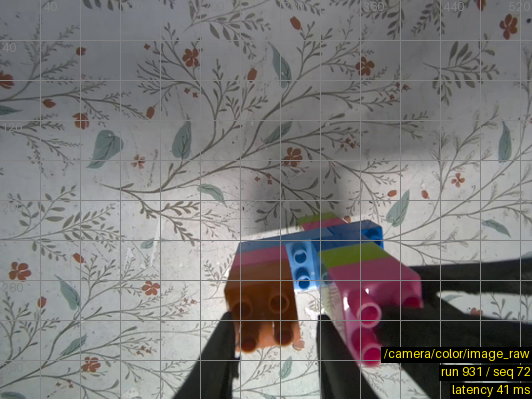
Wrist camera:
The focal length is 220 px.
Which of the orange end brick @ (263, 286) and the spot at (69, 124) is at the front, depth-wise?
The orange end brick @ (263, 286).
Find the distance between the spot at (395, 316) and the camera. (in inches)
3.0 inches.
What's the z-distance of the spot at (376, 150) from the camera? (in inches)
7.4 inches.
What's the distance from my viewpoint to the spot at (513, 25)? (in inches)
6.9 inches.
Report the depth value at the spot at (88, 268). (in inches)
7.9 inches.
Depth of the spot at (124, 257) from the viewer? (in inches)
7.9 inches.
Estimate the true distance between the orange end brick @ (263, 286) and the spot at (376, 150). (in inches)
6.0 inches.
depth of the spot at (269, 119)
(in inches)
7.3 inches.
